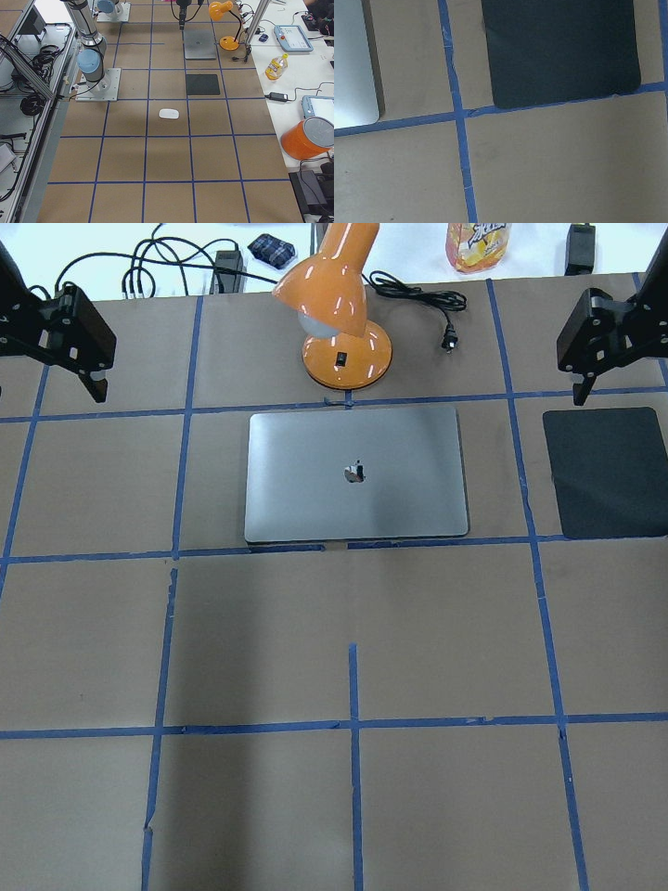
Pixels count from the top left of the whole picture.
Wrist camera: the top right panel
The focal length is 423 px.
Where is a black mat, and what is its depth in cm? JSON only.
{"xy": [555, 7], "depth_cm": 46.2}
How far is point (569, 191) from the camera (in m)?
0.491
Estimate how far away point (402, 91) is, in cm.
47.6
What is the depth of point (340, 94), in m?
0.471
